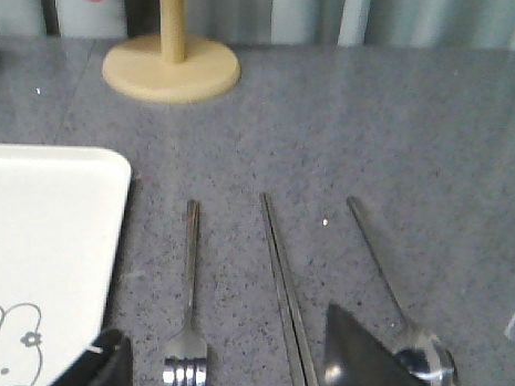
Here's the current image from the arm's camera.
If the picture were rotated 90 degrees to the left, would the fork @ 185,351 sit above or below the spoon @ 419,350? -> below
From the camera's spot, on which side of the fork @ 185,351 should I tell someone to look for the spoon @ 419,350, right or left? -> right
